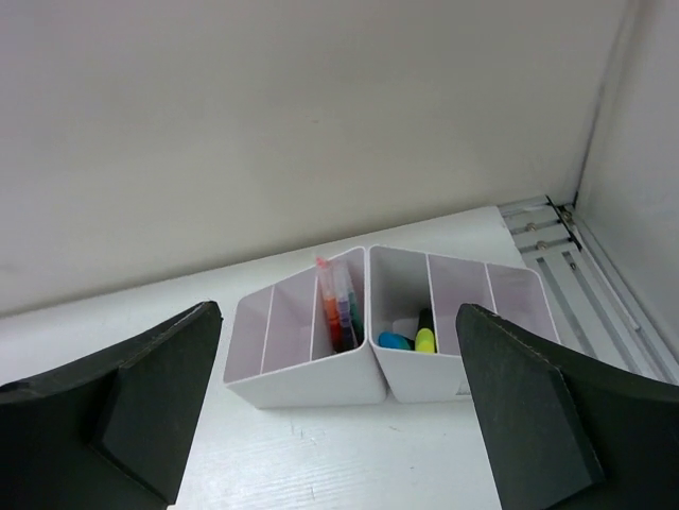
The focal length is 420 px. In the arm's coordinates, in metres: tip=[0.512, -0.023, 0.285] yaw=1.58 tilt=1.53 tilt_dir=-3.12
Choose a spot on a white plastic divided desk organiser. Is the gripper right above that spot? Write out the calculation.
White plastic divided desk organiser: at (274, 372)
Going straight down, the gripper lands at: (404, 475)
Error right in the image ≈ -0.092 m
Error up in the image ≈ 0.062 m
Image right, in the arm's axes = (cos(yaw), sin(yaw)) = (cos(1.58), sin(1.58)) = (-0.009, 1.000)
Image up, in the arm's axes = (-sin(yaw), cos(yaw)) = (-1.000, -0.009)
Move = error right · image right + error up · image up = -0.092 · (-0.009, 1.000) + 0.062 · (-1.000, -0.009) = (-0.061, -0.093) m
Target = tip + move = (0.512, -0.023) + (-0.061, -0.093) = (0.451, -0.116) m
Distance to move = √((-0.061)² + (-0.093)²) = 0.111 m
Lined up (within 0.02 m)? 0.111 ≥ 0.02, so no
